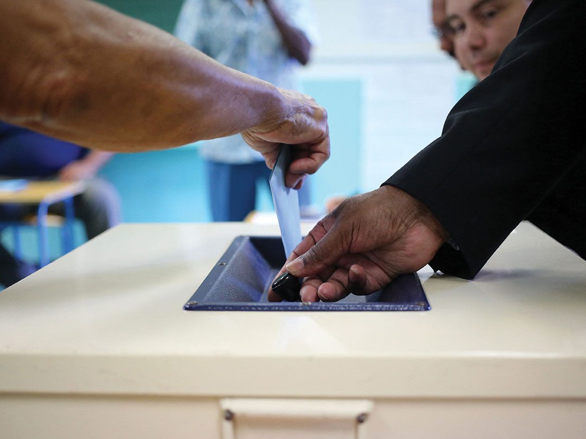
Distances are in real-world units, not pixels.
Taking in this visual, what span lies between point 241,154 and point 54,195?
0.85 m

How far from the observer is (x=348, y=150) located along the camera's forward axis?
3.35m

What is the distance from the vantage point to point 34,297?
0.60 m

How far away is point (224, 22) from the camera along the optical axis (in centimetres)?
207

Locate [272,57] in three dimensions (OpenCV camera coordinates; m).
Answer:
(-0.09, -0.71, 2.13)

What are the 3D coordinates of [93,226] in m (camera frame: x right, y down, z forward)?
(-1.14, 0.04, 2.77)

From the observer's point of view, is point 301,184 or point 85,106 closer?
point 85,106

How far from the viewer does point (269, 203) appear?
3.52 meters

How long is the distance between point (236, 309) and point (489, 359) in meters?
0.27

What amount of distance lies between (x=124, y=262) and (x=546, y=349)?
589mm

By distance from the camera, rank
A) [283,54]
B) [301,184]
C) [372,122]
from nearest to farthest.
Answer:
[301,184] < [283,54] < [372,122]

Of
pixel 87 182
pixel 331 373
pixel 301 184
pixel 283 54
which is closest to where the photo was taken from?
pixel 331 373

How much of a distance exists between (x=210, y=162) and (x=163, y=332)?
183 cm

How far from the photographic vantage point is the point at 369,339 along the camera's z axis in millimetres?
465

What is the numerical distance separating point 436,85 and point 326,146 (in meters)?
2.75

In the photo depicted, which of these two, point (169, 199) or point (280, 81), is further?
point (169, 199)

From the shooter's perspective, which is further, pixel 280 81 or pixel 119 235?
pixel 280 81

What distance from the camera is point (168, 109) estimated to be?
48 cm

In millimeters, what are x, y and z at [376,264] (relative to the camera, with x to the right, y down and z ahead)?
(115, 62, 669)

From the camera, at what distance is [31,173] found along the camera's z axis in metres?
2.82

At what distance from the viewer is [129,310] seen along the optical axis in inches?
21.9

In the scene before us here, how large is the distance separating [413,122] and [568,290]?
114 inches

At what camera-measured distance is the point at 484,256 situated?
0.61 meters
